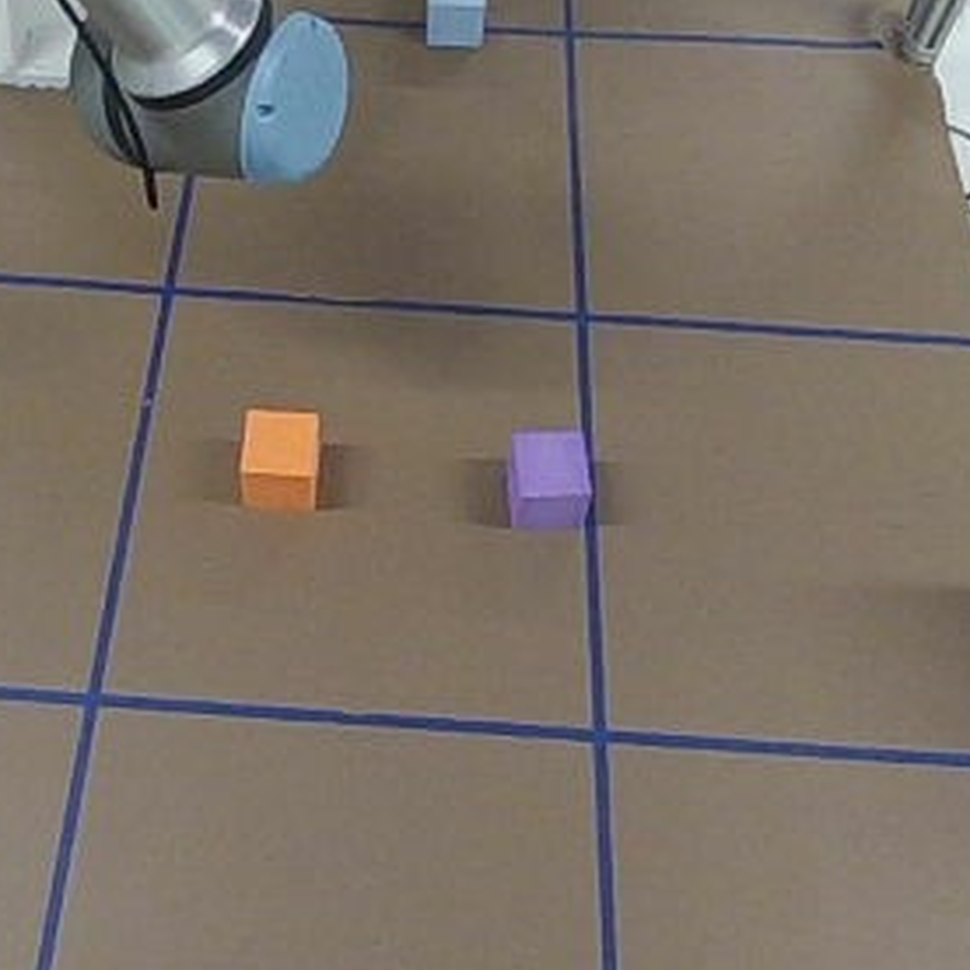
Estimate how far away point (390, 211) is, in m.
1.305
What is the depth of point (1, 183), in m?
1.326
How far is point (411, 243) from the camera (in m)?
1.282
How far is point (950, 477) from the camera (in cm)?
113.0
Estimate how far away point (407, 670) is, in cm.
103.1
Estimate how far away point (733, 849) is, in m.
0.955
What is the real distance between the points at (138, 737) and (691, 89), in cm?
88.9
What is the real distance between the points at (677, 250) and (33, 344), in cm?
63.2
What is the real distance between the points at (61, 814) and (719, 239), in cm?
80.8
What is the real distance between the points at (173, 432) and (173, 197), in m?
0.278
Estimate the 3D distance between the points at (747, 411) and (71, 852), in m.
0.684
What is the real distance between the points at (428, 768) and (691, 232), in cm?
60.3
